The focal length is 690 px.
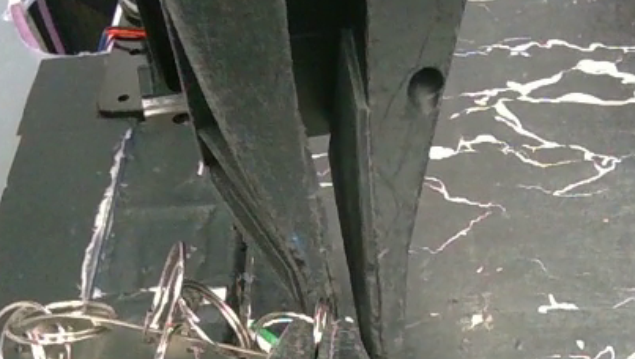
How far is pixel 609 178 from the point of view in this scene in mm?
324

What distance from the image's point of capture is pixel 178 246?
0.321m

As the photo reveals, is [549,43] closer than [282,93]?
No

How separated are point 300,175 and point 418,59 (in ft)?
0.112

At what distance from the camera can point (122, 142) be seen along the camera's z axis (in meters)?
0.369

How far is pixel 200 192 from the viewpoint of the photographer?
13.56 inches

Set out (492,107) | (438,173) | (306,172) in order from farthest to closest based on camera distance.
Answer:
(492,107) → (438,173) → (306,172)

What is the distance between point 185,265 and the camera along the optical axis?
0.315 meters

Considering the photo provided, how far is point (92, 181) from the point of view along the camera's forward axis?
35.2cm

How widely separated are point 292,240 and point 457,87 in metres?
0.249

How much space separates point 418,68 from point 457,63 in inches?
10.14

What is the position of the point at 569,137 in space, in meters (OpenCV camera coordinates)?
(0.128, -0.021, 0.345)

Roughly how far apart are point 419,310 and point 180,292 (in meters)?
0.105

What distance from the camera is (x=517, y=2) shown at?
1.387 feet

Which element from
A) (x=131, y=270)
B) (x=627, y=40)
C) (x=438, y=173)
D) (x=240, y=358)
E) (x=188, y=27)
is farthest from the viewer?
(x=627, y=40)

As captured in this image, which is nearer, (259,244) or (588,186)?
(259,244)

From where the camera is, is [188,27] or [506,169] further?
[506,169]

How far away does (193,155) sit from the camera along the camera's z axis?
0.362m

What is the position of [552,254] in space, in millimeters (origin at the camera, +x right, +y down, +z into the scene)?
(105, 33, 298)

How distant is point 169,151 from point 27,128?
0.274 feet

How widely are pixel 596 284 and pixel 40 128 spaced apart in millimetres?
296

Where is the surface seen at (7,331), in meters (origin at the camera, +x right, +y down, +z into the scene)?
(-0.131, 0.064, 0.289)

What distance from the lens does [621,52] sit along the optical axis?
38.4 cm
